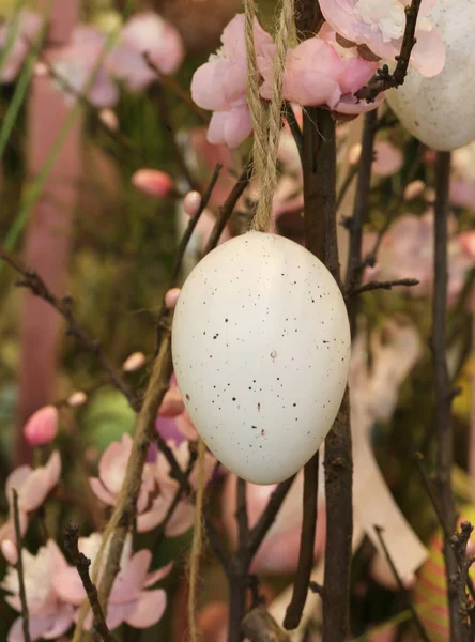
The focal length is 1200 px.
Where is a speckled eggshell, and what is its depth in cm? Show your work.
Pixel: (262, 354)
Edges: (256, 232), (266, 483)
Size in the image = sqrt((266 - 256)^2 + (483 - 232)^2) = 251 px
True size ≈ 5.3 cm
Depth = focal length * true size / size in the image = 1200 * 5.3 / 251 = 25.3 cm
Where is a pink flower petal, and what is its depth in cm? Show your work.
Pixel: (132, 578)
Edges: (116, 604), (148, 550)
Size in the image = sqrt((148 - 116)^2 + (604 - 550)^2) = 63 px
True size ≈ 1.7 cm
Depth = focal length * true size / size in the image = 1200 * 1.7 / 63 = 32.4 cm
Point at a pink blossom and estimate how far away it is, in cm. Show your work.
Pixel: (228, 85)
Edges: (218, 143), (240, 14)
Size in the image = sqrt((240 - 218)^2 + (143 - 14)^2) = 131 px
True size ≈ 3.0 cm
Depth = focal length * true size / size in the image = 1200 * 3.0 / 131 = 27.5 cm
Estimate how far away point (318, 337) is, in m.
0.26
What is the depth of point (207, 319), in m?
0.26
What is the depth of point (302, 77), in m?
0.27
